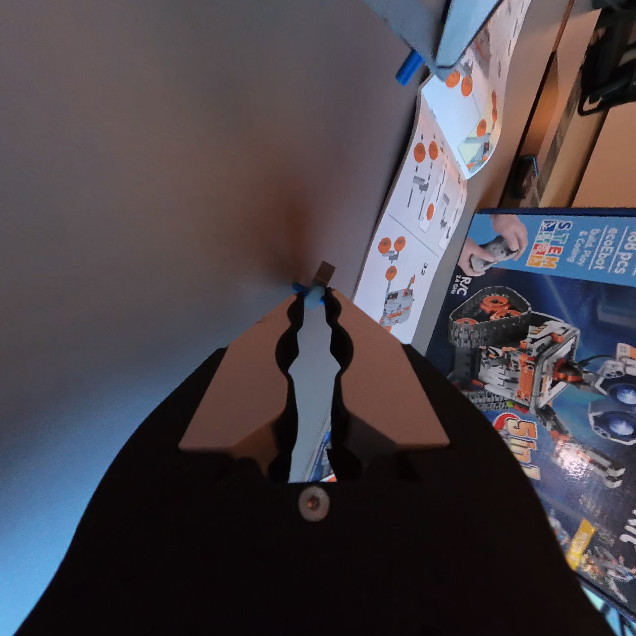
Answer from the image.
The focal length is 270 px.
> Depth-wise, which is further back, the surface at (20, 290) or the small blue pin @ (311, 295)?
small blue pin @ (311, 295)
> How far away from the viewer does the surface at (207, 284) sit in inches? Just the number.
4.8
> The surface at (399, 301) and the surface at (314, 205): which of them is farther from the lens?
surface at (399, 301)
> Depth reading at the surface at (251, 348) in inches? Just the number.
3.7
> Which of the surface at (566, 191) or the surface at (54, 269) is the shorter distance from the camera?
surface at (54, 269)
